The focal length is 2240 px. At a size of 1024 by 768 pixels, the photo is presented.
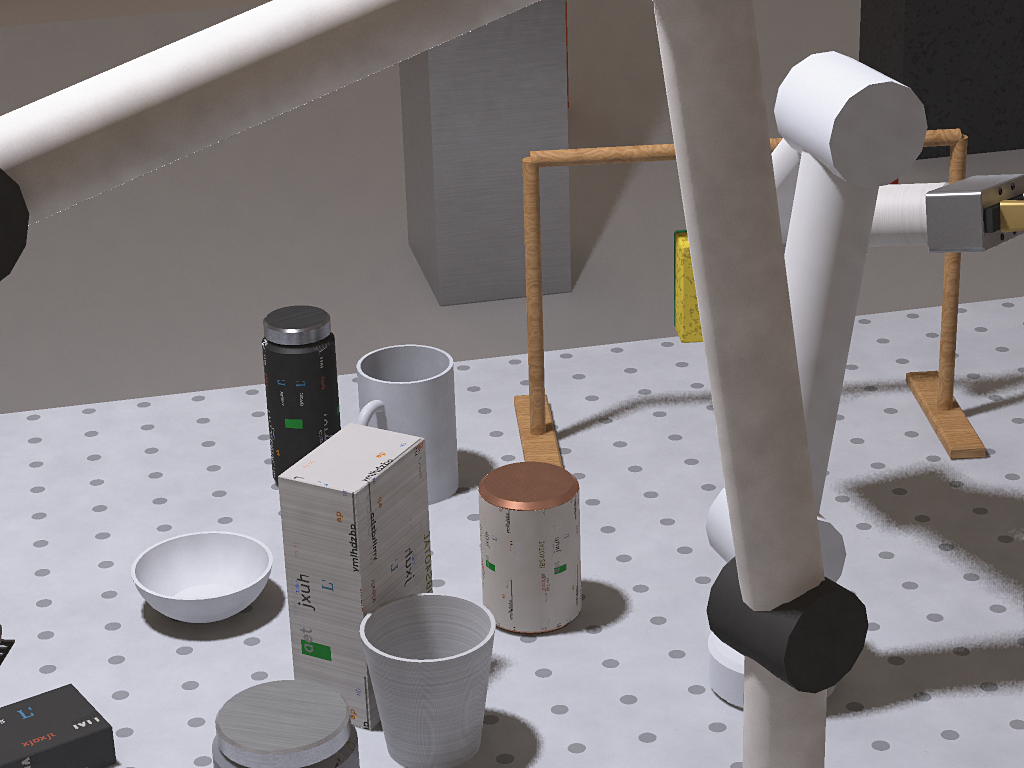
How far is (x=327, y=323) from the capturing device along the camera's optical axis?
183.1cm

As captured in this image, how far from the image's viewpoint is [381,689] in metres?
1.478

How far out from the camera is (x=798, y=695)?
4.391ft

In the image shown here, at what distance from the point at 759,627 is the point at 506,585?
35.5 cm

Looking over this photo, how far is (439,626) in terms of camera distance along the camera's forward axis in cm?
153.2

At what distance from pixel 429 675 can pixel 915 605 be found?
42.1cm

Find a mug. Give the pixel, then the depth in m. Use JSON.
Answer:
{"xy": [414, 406], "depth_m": 1.810}

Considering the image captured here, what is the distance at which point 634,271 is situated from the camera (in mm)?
4171

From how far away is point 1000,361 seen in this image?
2.079 meters

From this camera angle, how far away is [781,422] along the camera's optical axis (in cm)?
125.0

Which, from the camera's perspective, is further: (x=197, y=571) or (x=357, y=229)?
(x=357, y=229)

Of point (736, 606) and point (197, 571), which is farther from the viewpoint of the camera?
point (197, 571)

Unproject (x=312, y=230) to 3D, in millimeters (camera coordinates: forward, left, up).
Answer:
(4422, 394, 303)

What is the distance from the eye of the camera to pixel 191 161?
15.866 feet

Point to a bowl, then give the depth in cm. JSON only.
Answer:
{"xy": [202, 575], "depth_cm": 173.4}

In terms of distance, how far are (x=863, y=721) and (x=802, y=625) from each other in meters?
0.264

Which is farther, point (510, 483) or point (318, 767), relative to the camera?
point (510, 483)

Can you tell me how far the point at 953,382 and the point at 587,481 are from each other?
1.112ft

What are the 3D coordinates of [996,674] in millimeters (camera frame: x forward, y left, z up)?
(1586, -343, -206)
